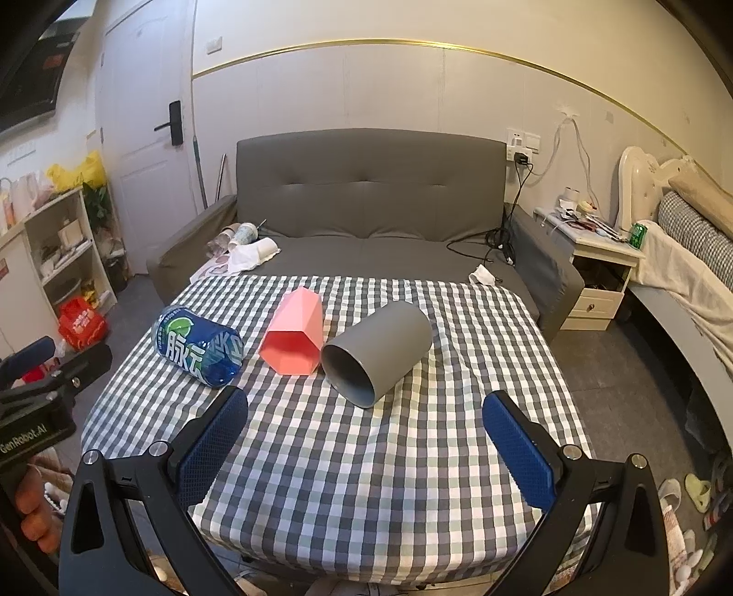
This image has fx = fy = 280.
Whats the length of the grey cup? about 12.0 centimetres
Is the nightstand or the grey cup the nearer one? the grey cup
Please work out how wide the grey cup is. about 6.6 centimetres
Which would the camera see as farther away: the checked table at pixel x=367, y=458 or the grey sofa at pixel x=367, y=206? the grey sofa
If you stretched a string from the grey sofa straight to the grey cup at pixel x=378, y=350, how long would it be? about 95.4 centimetres
